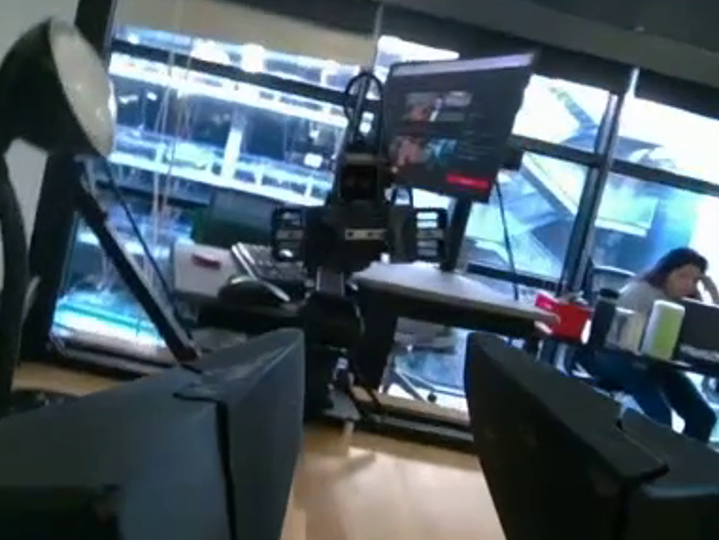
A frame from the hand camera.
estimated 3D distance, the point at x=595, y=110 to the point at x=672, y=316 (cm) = 162
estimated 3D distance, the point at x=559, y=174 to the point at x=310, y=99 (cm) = 154
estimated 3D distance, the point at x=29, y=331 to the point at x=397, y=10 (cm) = 311
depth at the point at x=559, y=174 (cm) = 368
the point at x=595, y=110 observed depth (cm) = 367
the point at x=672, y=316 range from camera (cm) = 252
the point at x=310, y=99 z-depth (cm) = 340
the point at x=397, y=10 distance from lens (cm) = 337
